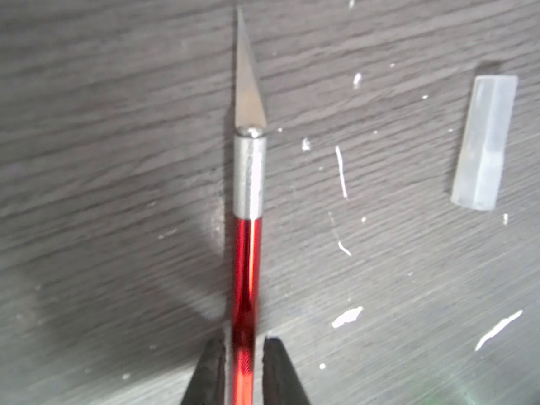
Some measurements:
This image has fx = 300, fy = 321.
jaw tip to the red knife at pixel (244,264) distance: 1.3 inches
